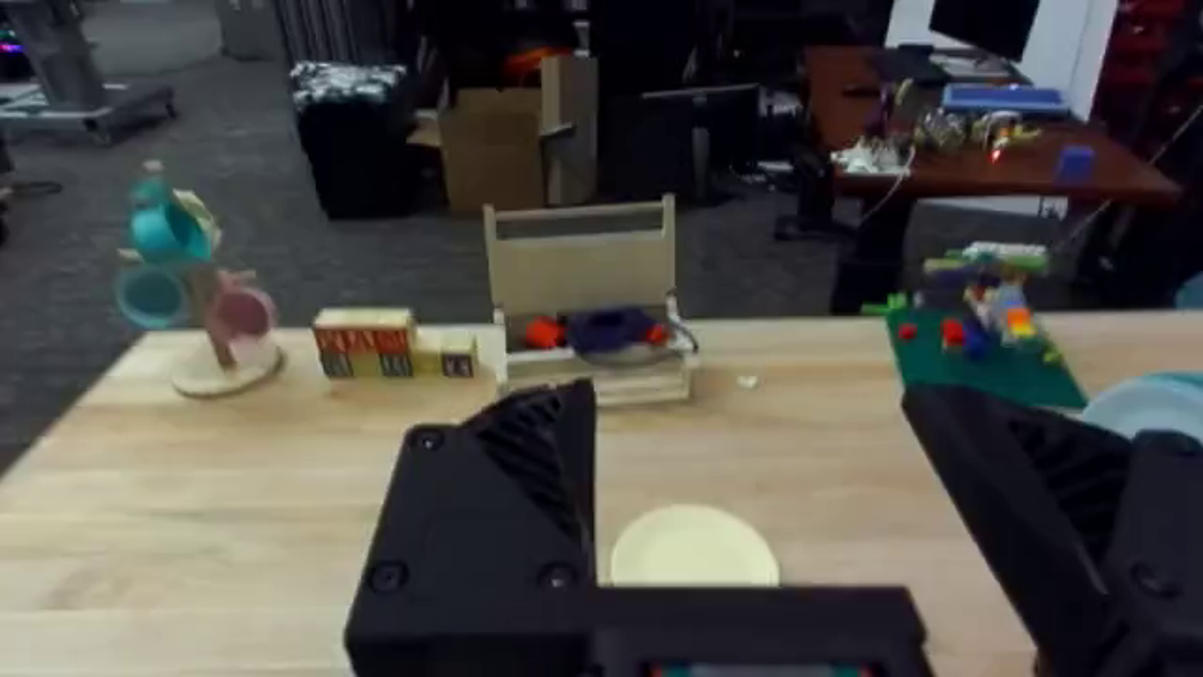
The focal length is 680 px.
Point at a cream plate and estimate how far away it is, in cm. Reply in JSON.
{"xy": [694, 548], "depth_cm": 49.6}
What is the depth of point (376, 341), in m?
0.66
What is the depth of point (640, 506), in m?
0.54
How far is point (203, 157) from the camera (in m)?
4.16
